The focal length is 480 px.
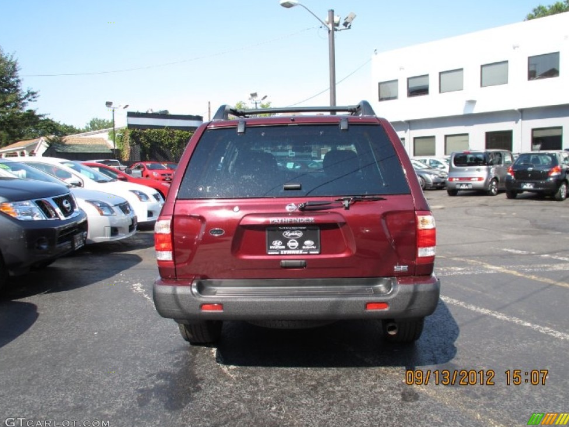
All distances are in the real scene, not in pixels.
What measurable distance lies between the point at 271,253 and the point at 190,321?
750mm

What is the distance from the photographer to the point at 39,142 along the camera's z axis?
47.5m

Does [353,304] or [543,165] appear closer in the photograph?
[353,304]

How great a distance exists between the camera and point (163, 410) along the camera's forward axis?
294 cm

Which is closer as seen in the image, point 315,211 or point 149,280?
point 315,211

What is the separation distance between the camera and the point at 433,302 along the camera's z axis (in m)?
3.11

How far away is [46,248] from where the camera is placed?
5416mm

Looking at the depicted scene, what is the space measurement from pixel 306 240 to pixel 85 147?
47.9 meters

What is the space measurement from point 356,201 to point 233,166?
881 millimetres

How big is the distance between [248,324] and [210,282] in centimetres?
141

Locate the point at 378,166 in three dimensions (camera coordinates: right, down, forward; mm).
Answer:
(645, -324, 3312)

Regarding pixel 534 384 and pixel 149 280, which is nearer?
pixel 534 384

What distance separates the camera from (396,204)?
3.12m

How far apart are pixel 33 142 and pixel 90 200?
51.7 metres

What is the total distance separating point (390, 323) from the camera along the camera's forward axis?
367 cm

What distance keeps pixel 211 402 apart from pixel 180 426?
30 centimetres

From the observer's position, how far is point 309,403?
118 inches

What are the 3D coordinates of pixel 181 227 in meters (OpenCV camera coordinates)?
(-0.67, 0.09, 3.18)

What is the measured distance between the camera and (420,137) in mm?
29728

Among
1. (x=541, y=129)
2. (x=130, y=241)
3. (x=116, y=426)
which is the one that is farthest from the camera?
(x=541, y=129)

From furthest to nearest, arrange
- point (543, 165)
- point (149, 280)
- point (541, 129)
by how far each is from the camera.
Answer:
point (541, 129) > point (543, 165) > point (149, 280)

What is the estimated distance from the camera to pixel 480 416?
9.25 feet

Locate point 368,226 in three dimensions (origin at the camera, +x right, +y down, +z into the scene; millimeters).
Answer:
(542, 86, 3088)
